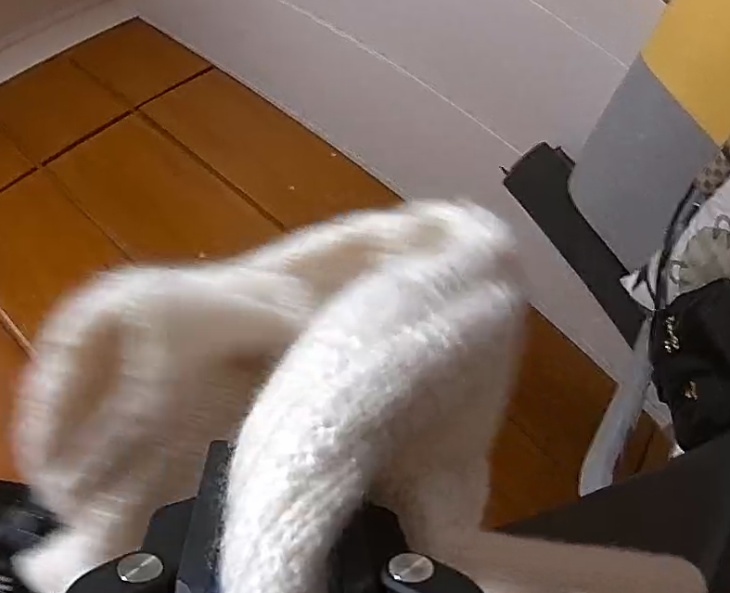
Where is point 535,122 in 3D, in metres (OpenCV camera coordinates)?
(0.433, -0.426, 1.333)

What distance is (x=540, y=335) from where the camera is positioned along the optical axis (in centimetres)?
165.4

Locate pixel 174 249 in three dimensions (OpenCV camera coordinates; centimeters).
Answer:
(-50.2, -12.7, 145.9)

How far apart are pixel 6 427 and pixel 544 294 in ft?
4.878

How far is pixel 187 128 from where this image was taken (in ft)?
5.533

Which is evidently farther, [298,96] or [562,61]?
[298,96]

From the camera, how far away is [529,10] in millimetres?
1163

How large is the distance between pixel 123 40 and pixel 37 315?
116.9 centimetres

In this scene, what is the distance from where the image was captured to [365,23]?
4.738 feet

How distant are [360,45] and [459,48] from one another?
0.311 metres

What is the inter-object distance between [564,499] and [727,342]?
0.791 meters

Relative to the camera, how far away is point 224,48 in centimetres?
179.7

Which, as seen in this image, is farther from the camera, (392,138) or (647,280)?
(392,138)

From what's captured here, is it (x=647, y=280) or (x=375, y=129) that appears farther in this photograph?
(x=375, y=129)

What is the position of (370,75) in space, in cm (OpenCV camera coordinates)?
(3.0, -62.6, 154.9)

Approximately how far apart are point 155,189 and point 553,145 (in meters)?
1.087

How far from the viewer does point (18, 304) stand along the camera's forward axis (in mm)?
1248

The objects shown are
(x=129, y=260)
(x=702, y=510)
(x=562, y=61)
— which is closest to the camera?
(x=702, y=510)

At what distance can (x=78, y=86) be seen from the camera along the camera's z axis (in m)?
1.664

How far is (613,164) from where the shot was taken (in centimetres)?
107.8

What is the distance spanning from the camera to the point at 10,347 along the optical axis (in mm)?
1190

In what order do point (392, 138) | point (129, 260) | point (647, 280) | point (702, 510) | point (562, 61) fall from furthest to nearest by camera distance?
point (392, 138) > point (129, 260) > point (562, 61) > point (647, 280) > point (702, 510)

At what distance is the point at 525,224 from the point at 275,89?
3.002 feet
